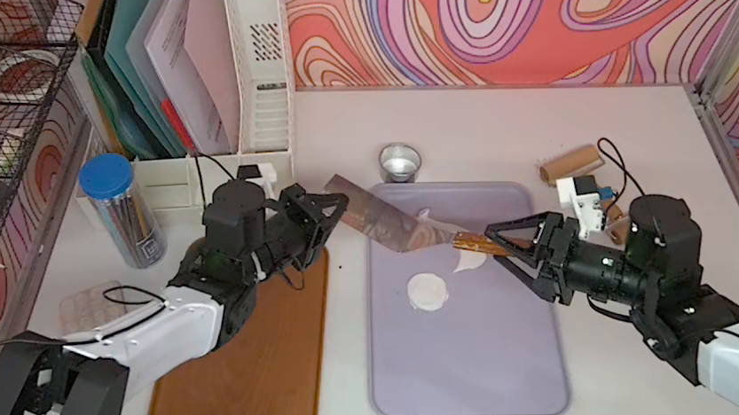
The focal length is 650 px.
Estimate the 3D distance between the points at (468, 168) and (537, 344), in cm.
31.4
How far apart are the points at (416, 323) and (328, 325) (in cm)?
12.5
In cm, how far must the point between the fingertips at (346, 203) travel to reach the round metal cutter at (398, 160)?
25.9
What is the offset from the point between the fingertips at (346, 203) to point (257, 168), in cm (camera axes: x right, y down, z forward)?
-11.5, -4.7, -2.3
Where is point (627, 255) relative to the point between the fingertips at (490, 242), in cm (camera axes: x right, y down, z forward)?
12.0, -0.2, -11.6
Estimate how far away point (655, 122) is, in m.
1.191
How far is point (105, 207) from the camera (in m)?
0.871
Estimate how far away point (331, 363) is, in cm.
89.7
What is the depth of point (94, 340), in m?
0.513
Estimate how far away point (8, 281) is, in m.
1.014
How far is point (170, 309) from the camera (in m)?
0.599
